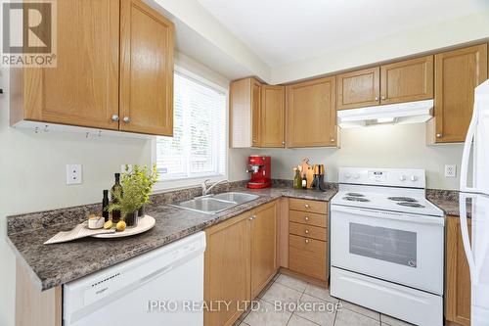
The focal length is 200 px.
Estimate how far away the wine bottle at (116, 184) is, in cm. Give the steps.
Opposite edges: (115, 172), (115, 223)
Real size ~ 26.0 cm
Apparent size = 223 - 172 = 51 px
Distance from the camera = focal length * real size / apparent size = 200 * 26.0 / 51 = 102.0 cm
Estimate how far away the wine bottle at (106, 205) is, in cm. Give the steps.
Opposite edges: (105, 189), (105, 221)
Real size ~ 17.2 cm
Apparent size = 221 - 189 = 32 px
Distance from the camera = focal length * real size / apparent size = 200 * 17.2 / 32 = 107.5 cm
